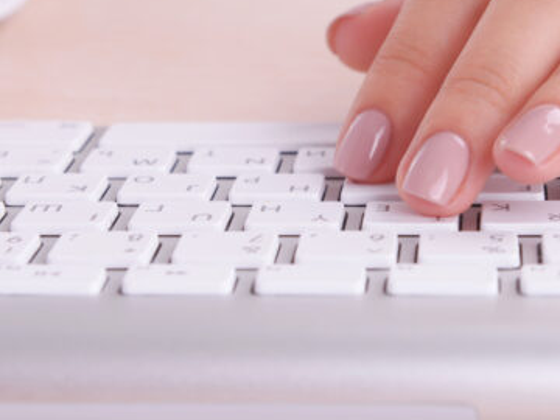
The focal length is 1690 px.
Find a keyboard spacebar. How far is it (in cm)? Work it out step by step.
Pixel: (218, 133)
Opposite edges: (100, 139), (336, 133)
Size in pixels = sqrt((336 - 100)**2 + (139 - 133)**2) = 236 px
Real size ~ 3.9 cm
Distance = focal length * real size / size in pixels = 1690 * 3.9 / 236 = 27.9 cm
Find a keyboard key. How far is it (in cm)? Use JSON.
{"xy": [31, 134], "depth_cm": 27.8}
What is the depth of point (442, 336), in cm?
21.6
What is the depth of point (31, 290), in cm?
22.5
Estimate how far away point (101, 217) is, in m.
0.243
